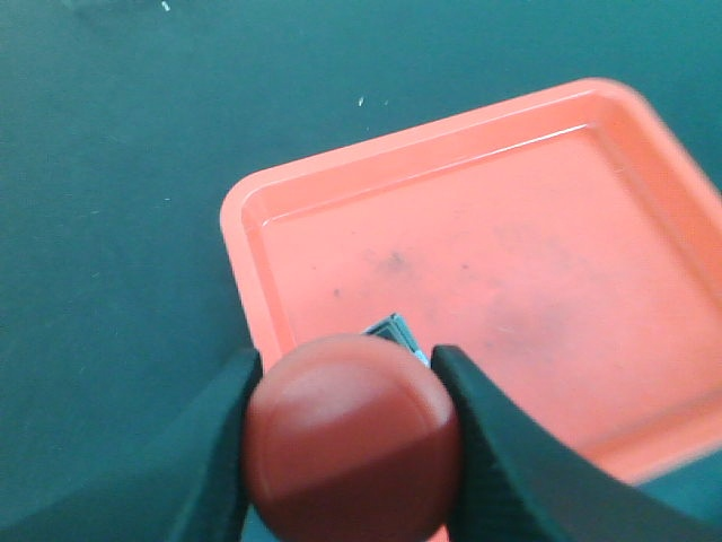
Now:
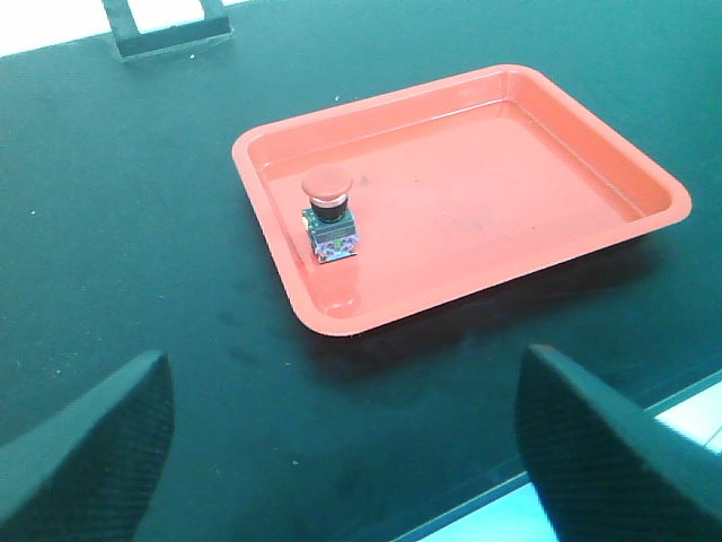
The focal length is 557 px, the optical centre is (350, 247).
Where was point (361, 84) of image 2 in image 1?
[394, 77]
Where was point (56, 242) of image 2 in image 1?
out of view
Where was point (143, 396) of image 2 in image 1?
on the gripper
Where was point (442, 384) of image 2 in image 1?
out of view
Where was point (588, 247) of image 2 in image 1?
[694, 441]
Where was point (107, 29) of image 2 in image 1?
out of view
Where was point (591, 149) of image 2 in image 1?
[703, 240]
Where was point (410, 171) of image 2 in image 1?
[455, 247]
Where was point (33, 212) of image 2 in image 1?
out of view
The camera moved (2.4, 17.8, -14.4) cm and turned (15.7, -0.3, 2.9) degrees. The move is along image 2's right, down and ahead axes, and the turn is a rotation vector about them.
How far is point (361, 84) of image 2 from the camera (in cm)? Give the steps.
Same point in image 1: (394, 77)
Lens distortion: small
With the camera's turn undone = (394, 77) rotated by (-15.7, 0.3, -2.9) degrees = (390, 233)
Shift in y = 233 - 84 = 149 px
Pixels from centre = 233 - 247 = -14 px
Depth = (focal length * move down - pixels from centre * move ahead) / shift = (557 * 17.8 - (-14) * (-14.4)) / 149 = (9914.6 - 201.6) / 149 = 9713 / 149 = 65.2 cm
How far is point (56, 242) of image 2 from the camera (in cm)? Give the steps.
Same point in image 1: out of view, so can't triangulate
Depth by eye: about 49.7 cm
